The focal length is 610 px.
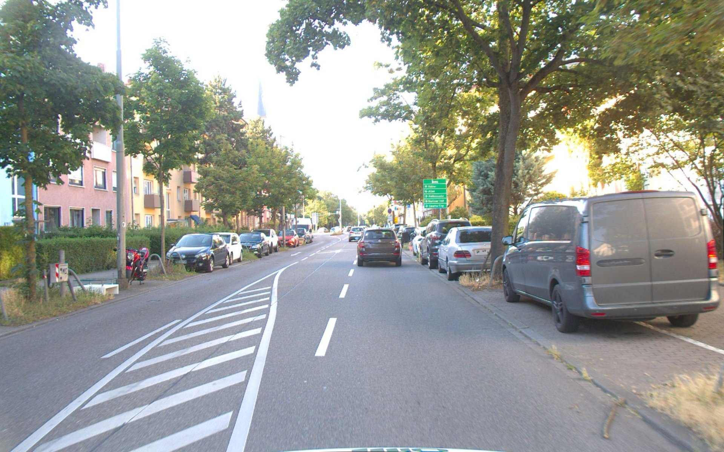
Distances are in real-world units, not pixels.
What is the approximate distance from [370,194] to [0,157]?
62555 millimetres

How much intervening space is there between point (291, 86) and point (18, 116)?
5727mm

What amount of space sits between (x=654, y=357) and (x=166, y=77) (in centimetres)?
1845

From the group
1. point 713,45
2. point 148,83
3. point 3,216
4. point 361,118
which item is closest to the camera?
point 713,45

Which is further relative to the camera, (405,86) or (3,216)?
(3,216)

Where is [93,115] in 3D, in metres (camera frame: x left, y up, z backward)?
(6.31, 2.35, -14.00)

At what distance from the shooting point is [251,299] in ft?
43.9

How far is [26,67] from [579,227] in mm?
9415

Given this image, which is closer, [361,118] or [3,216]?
[361,118]

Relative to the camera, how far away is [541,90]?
52.6ft

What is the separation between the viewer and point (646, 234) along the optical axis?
7.79m

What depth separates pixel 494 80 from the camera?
16.4 m

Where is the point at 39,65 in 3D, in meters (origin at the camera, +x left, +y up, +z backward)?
(6.01, 2.74, -11.15)

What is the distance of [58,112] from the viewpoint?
44.7 feet

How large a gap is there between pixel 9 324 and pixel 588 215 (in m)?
10.0

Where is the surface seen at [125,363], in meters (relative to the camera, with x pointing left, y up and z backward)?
(2.89, -1.60, -7.25)

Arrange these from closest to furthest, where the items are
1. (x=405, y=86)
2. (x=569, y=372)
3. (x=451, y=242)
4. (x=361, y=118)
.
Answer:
(x=569, y=372) < (x=405, y=86) < (x=451, y=242) < (x=361, y=118)

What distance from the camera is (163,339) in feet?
28.5

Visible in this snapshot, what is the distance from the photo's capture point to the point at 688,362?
21.3 ft

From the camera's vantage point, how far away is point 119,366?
7136mm

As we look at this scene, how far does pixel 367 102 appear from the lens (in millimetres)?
25710

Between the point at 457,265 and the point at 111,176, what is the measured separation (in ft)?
114

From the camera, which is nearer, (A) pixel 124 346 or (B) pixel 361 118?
(A) pixel 124 346
